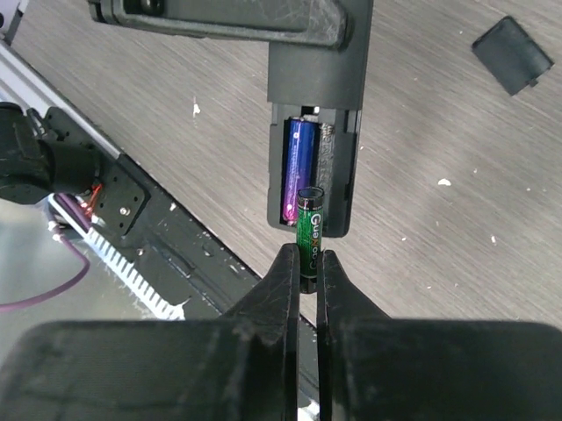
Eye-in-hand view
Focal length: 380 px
The dark battery cover — real length? (in cm) A rough figure will do. Tell me briefly.
Probably 6 cm.
Which one is deeper in the image, the dark battery cover or the green battery @ (309, 225)? Tell me briefly.
That's the dark battery cover.
I need the actual distance from the purple-blue battery @ (299, 161) to the dark battery cover @ (506, 48), not the on-screen one. (in cm) A rough figure will do. Tell me briefly.
It's about 26 cm.
